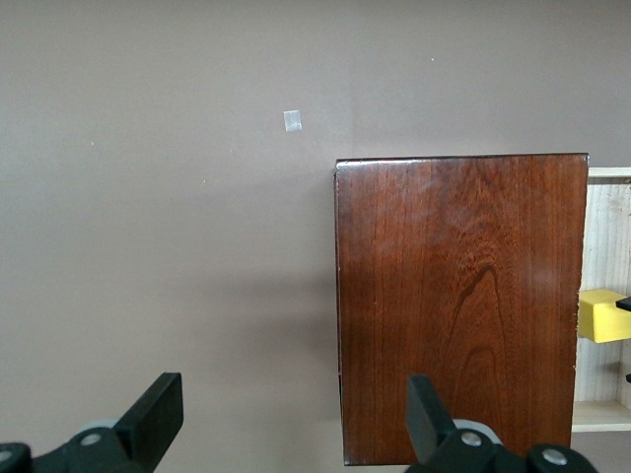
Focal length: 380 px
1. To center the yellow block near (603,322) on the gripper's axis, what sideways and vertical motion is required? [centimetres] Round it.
right: 35 centimetres, then down: 6 centimetres
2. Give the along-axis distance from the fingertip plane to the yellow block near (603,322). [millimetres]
approximately 279 millimetres
